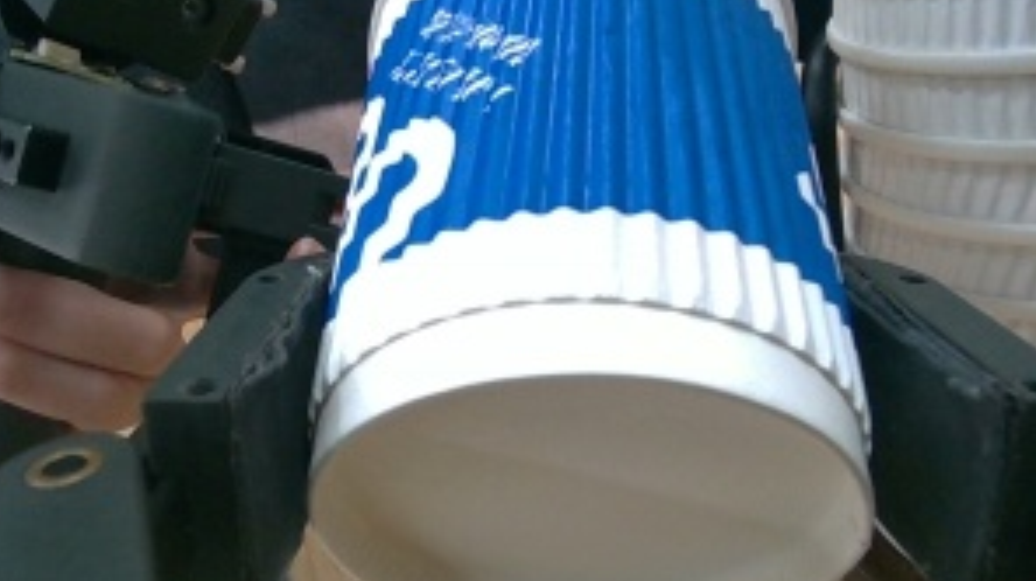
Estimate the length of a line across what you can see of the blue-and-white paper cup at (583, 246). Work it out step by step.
Real size ≈ 5.2 cm
Edge pixels: (341, 246), (827, 246)
Size in the image = 827 - 341 = 486 px
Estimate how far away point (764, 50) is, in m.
0.094
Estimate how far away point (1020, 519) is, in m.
0.069
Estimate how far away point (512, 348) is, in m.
0.064
